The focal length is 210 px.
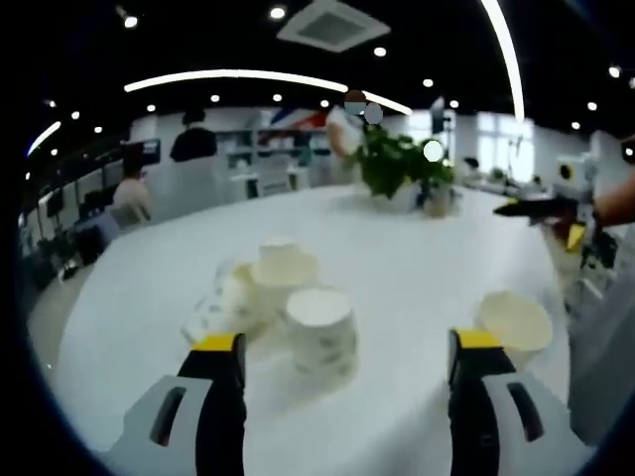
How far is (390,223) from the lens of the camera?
607 mm

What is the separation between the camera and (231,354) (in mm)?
80

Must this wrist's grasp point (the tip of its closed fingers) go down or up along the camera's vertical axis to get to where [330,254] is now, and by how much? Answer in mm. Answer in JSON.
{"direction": "up", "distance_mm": 29}

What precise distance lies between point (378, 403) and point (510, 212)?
1.099ft

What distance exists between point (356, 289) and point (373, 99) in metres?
5.598

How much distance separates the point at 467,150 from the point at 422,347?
552.1 cm

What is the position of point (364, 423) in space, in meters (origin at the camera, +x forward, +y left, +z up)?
(0.126, -0.022, -0.148)

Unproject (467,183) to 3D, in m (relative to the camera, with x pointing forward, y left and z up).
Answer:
(2.941, -2.145, 0.990)

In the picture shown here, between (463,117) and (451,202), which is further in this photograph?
(463,117)

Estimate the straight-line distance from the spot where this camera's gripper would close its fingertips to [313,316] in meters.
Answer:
0.024

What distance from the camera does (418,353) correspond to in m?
0.195

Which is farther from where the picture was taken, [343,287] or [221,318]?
[343,287]

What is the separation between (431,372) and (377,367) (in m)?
0.056

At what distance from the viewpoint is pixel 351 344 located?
0.158m

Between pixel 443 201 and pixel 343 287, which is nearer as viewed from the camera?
pixel 343 287

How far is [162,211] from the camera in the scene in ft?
2.330

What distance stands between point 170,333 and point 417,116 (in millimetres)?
6241

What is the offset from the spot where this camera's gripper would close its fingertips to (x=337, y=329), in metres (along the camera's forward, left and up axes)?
(0.016, -0.002, -0.010)

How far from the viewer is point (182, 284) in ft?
1.004

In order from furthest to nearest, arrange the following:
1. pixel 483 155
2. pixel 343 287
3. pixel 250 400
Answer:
pixel 483 155
pixel 343 287
pixel 250 400

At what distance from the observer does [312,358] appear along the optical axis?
0.143 metres

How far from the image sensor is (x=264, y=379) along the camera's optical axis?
0.166m

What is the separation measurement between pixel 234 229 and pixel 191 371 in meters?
0.581

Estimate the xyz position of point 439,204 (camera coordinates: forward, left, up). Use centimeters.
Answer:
(67.3, -35.1, 13.6)

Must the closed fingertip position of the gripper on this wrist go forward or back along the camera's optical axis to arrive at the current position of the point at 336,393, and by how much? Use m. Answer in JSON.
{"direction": "forward", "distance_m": 0.032}

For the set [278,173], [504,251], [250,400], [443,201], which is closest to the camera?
[250,400]

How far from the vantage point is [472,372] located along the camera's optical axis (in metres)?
0.064
